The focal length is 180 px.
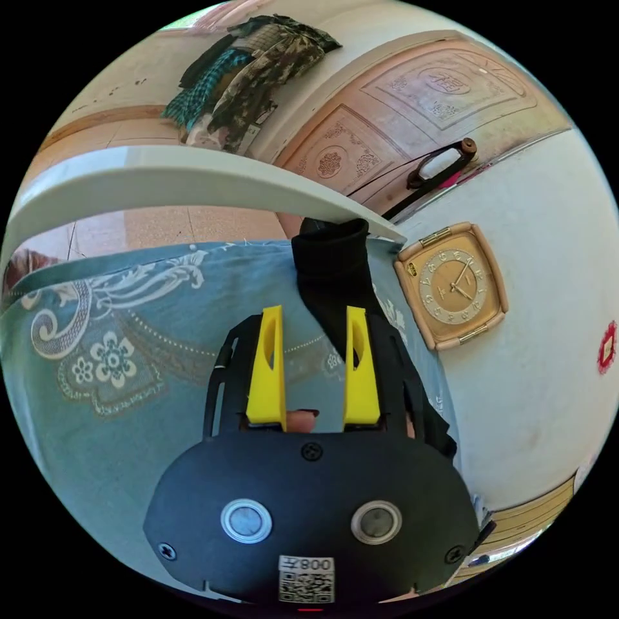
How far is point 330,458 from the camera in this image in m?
0.045

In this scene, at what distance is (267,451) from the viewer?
1.82 inches

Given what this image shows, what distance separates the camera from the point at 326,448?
0.047m

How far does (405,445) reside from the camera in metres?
0.046

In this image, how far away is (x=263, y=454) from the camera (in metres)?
0.045

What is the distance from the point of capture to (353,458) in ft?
0.146

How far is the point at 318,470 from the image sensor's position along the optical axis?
4.2 centimetres

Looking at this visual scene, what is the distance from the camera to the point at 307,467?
0.139ft

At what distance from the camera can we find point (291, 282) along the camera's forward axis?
255mm
